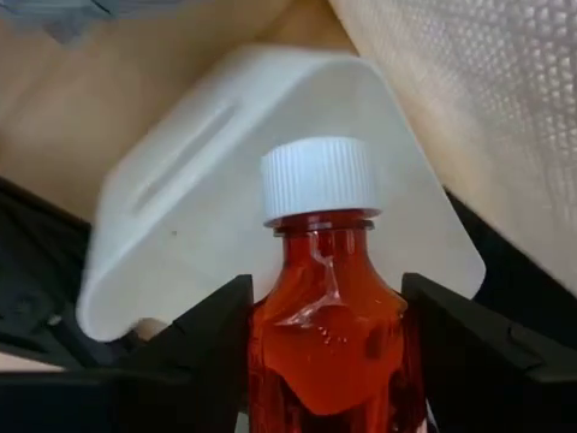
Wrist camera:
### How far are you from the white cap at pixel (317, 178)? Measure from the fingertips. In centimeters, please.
3.7

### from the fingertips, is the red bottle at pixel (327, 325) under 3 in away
yep

